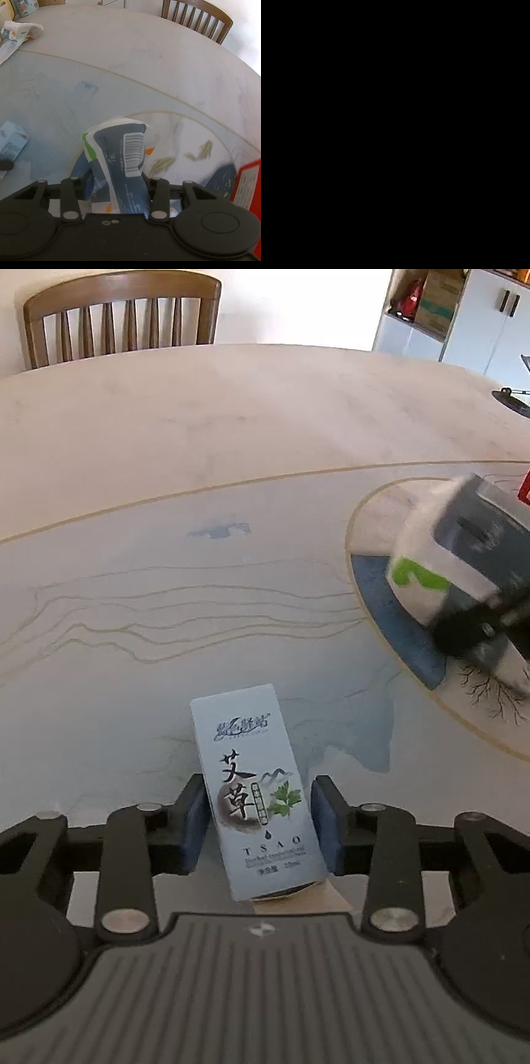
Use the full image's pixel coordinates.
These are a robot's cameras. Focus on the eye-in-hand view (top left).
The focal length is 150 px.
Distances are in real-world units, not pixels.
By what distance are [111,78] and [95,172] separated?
0.547 feet

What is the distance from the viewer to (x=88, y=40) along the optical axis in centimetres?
27.0

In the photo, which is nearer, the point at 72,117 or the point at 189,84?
the point at 72,117

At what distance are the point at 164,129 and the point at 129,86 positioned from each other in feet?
0.277

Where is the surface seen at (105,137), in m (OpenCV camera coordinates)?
(-0.018, 0.005, 0.106)

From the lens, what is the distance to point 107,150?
0.102 m

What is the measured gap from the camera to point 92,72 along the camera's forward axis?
228 millimetres

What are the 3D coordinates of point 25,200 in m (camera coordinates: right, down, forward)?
(-0.051, 0.034, 0.054)

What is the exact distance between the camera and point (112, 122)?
0.110 meters

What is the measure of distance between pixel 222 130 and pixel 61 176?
0.242 m

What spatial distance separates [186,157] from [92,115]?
13.7 cm

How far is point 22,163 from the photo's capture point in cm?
15.7

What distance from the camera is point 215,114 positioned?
22.0 cm

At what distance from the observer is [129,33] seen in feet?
0.956

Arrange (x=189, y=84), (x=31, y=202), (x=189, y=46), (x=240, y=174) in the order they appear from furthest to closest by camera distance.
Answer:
(x=189, y=46) → (x=189, y=84) → (x=240, y=174) → (x=31, y=202)

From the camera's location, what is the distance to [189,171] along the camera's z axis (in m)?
0.178

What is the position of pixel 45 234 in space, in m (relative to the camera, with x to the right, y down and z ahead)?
(-0.030, 0.038, 0.038)

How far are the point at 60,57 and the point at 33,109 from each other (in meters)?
0.124

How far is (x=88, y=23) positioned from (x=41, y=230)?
1.386ft

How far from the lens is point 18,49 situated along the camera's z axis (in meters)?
0.258

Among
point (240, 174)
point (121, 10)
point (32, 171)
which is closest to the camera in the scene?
point (32, 171)

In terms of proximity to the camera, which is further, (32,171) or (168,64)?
(168,64)

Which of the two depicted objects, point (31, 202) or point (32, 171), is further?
point (32, 171)
